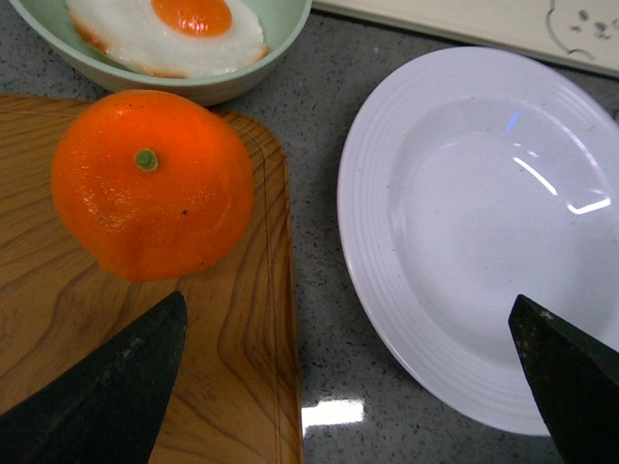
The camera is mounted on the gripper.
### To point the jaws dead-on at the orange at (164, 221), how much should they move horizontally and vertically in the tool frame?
left 0.060 m, up 0.006 m

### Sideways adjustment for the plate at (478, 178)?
right 0.100 m

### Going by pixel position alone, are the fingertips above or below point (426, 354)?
above

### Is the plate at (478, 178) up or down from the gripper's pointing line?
down

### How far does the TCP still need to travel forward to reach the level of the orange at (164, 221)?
0.038 m

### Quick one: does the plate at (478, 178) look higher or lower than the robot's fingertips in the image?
higher

